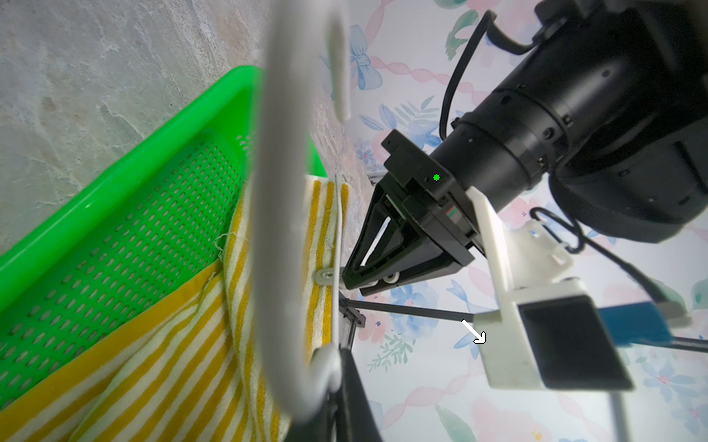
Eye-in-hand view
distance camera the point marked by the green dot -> 131 millimeters
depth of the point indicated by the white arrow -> 115 millimeters
